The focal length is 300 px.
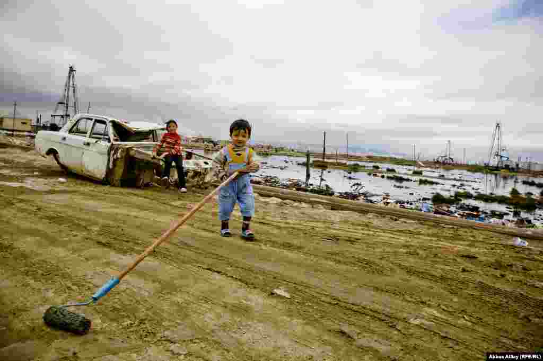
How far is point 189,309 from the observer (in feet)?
6.94

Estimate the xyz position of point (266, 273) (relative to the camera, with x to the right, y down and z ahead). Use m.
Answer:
(-0.05, 0.89, 2.82)

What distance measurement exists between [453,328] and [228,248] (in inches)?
88.8

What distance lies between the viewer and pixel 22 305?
6.59 ft

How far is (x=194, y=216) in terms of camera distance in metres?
4.79

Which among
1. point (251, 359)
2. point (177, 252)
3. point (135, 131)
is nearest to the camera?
point (251, 359)

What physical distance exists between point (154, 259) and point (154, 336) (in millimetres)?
1219

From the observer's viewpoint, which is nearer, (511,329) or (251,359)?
(251,359)

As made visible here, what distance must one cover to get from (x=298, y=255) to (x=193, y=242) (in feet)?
4.16

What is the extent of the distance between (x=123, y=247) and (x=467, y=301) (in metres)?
3.37

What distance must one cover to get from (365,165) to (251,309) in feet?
167

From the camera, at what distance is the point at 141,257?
212 centimetres

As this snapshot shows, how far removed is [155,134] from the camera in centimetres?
807

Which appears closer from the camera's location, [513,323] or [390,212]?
[513,323]

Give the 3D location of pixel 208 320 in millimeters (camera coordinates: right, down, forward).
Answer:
(-427, 954, 2014)

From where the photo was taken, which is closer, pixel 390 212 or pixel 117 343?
pixel 117 343

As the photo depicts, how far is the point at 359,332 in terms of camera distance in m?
2.03

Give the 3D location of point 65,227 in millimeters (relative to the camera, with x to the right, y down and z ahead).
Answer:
(-2539, 585, 3648)

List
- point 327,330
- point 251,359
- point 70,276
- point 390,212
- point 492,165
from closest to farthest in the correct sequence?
point 251,359, point 327,330, point 70,276, point 390,212, point 492,165

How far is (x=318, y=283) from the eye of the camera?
269 cm

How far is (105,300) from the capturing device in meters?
2.15

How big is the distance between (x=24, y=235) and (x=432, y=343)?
4.05 meters

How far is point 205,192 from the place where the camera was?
24.6ft
